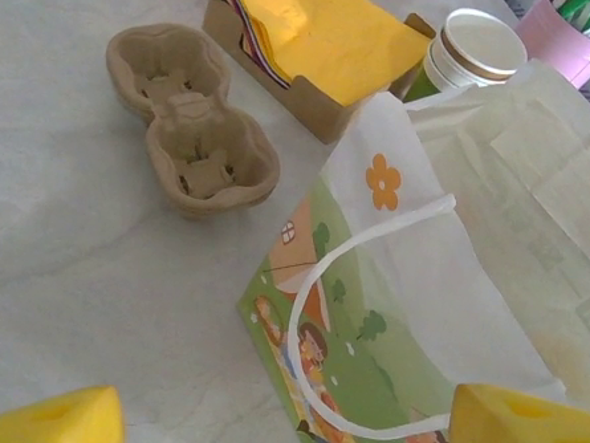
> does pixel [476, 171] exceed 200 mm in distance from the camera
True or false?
true
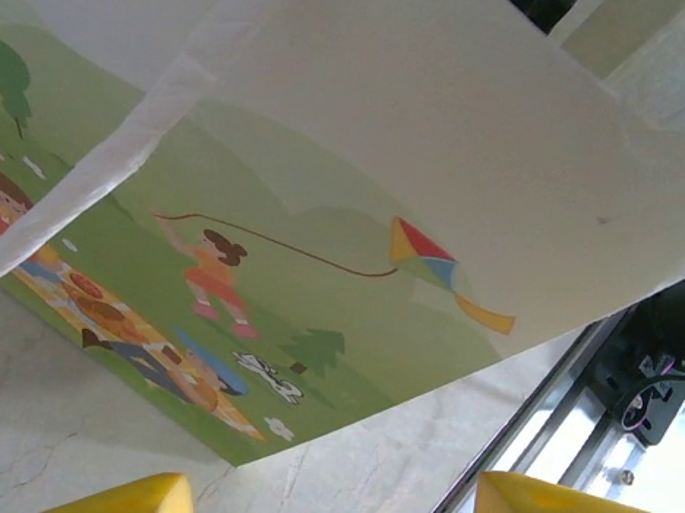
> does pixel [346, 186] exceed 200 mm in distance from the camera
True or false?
false
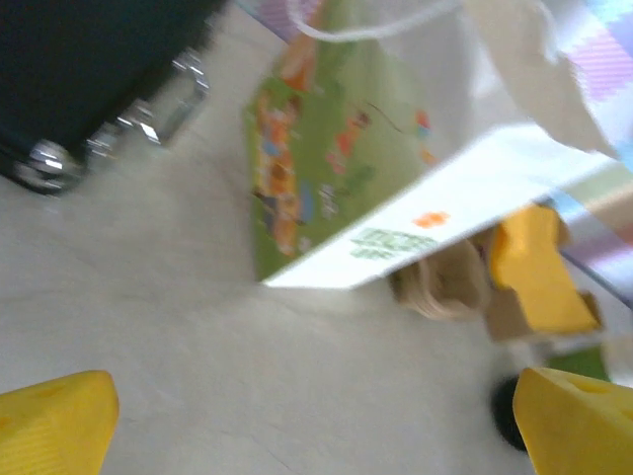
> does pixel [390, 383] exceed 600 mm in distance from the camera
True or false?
false
